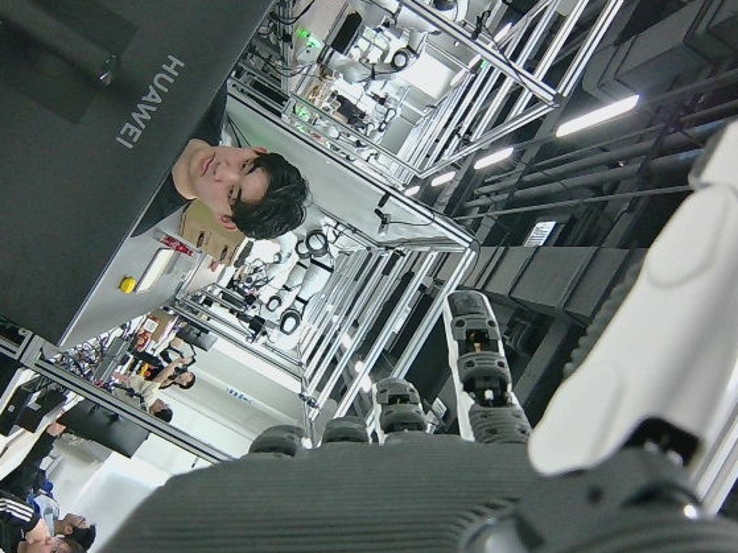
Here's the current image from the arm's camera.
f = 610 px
Checking: how far is the point at [106, 401] from my camera right now, in cm? Answer in a sentence.
Relative to the camera, the point at [106, 401] sits at a depth of 210.6 cm.

Checking: how far is the point at [218, 194] from my camera right now, in cm? Answer in a sentence.
Relative to the camera, the point at [218, 194] sits at a depth of 120.8 cm.

Checking: how far is the point at [44, 293] from my camera right now, in cm? Answer in a sentence.
Relative to the camera, the point at [44, 293] sits at a depth of 62.1 cm.

Checking: how far is the point at [262, 3] from my camera right now, in cm? Answer in a sentence.
Relative to the camera, the point at [262, 3] sits at a depth of 64.9 cm.

Checking: how far is the point at [387, 535] from my camera right now, in cm? Answer in a sentence.
Relative to the camera, the point at [387, 535] sits at a depth of 10.4 cm.

Checking: how far is the point at [85, 33] from my camera right now, in cm? Answer in a sentence.
Relative to the camera, the point at [85, 33] sits at a depth of 63.0 cm.

